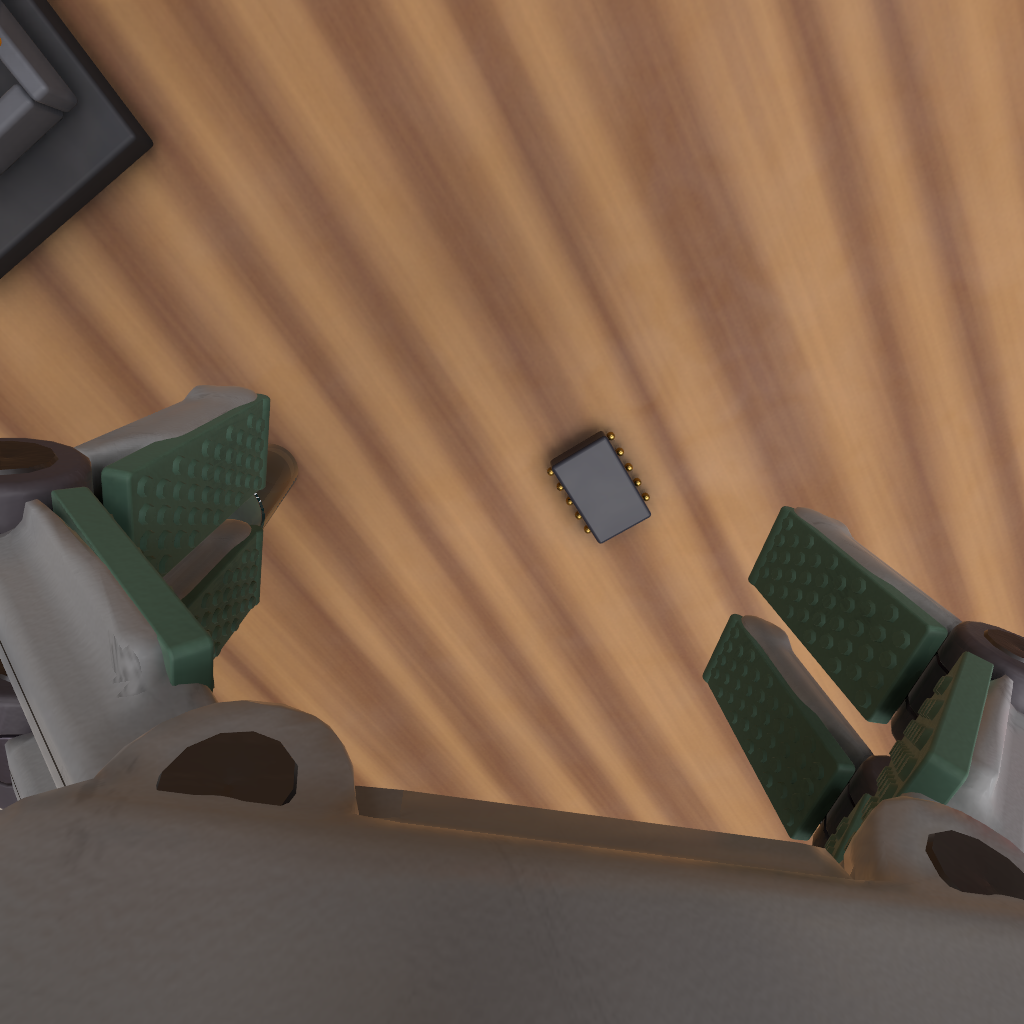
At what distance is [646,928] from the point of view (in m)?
0.032

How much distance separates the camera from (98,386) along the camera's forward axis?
0.275 m

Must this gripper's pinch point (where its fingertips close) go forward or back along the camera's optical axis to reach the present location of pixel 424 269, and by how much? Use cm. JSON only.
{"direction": "forward", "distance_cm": 12.7}

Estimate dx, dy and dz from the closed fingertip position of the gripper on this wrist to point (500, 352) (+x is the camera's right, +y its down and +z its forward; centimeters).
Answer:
(-0.6, -8.8, 14.3)

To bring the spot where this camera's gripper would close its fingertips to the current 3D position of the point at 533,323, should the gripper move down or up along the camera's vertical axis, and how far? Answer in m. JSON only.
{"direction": "up", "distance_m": 0.100}

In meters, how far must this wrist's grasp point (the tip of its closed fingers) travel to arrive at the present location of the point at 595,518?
0.167

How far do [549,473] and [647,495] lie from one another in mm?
55

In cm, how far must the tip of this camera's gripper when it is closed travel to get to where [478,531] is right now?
18.2

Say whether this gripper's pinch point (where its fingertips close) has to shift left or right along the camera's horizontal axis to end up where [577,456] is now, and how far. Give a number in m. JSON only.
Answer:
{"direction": "right", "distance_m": 0.032}

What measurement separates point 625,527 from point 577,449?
0.163 feet

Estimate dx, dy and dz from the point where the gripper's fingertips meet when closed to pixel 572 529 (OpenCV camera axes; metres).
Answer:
(0.033, 0.000, 0.181)

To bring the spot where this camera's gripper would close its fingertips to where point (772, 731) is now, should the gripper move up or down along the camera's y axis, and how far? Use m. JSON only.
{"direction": "down", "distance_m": 0.036}

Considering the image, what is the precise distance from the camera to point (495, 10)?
22.0 cm

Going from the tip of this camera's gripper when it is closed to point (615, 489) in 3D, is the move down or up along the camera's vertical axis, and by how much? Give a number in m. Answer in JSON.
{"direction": "up", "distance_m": 0.021}

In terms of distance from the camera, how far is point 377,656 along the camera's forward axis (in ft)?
1.121

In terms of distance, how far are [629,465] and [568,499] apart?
37 mm

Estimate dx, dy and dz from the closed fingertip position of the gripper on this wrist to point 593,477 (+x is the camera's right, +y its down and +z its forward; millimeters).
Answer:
(41, -27, 152)

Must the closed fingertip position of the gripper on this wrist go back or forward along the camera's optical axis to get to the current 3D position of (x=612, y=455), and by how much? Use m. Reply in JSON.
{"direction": "forward", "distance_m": 0.148}

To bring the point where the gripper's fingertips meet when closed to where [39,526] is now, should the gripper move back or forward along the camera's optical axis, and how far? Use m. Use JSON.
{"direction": "back", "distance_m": 0.071}

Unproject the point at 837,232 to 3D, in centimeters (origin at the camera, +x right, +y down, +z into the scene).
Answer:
(14.9, -12.8, 25.3)
